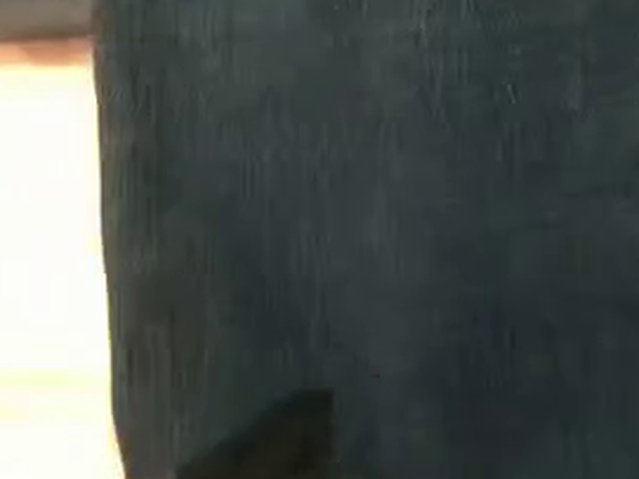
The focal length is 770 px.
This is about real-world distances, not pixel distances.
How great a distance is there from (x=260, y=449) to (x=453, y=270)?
0.199 feet

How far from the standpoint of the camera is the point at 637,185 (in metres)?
0.118

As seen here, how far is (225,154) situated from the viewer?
0.459 feet

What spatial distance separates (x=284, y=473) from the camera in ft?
0.258

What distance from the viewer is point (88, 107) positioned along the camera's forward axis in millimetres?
212

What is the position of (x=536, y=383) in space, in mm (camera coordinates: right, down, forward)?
(39, 26, 132)

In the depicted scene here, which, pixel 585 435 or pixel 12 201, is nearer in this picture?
pixel 585 435

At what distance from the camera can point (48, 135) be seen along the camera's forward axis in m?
0.217

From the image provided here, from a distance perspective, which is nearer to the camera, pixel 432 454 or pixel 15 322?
pixel 432 454

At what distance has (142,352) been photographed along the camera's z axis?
143mm

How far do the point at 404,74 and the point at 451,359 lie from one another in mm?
50

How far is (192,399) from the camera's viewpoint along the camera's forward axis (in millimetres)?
144

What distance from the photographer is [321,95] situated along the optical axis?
133 mm

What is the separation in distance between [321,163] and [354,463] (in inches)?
2.17

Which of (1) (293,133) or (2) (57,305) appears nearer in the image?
(1) (293,133)

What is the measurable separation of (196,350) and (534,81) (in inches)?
2.98

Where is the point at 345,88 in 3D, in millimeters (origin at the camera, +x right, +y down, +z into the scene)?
(5, -25, 131)

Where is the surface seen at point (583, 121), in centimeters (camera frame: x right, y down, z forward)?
(4.2, -1.9, 11.8)

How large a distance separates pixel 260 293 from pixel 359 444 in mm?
33

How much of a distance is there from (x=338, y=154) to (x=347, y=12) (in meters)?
0.023

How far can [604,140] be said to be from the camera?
11.8 centimetres
